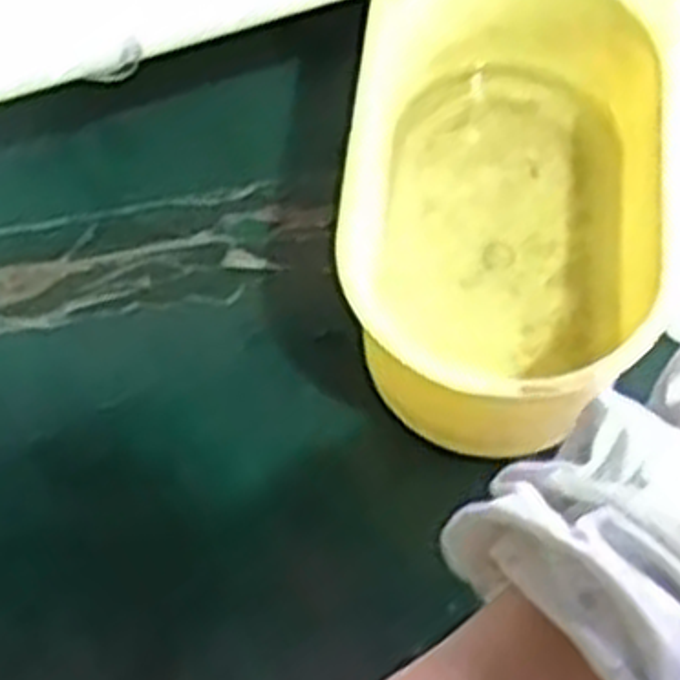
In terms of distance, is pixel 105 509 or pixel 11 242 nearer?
pixel 105 509

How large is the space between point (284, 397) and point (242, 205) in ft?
0.385

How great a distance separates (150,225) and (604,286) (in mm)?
233

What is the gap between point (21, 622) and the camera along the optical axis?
0.588 meters

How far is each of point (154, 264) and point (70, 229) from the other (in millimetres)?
49

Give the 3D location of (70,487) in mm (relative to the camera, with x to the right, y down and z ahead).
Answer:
(-121, 66, 628)

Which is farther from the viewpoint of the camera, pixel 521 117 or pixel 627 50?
pixel 521 117

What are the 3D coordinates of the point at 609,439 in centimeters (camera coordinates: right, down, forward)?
(6.7, 2.5, 34.0)

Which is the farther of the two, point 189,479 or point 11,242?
point 11,242

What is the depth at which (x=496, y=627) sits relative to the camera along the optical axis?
1.064 feet

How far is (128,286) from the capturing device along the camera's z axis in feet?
2.247

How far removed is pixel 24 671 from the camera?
0.576 m

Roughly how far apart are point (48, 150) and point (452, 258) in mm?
216

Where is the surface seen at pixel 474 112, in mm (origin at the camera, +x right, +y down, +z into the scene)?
(70, -119, 714)

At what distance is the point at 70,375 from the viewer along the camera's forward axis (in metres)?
0.662

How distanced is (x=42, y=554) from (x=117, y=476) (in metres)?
0.049

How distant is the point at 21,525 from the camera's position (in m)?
0.617

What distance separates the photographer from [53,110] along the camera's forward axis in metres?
0.725

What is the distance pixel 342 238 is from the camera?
0.583 metres

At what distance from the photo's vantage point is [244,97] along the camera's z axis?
29.36 inches

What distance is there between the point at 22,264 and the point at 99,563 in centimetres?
16.9
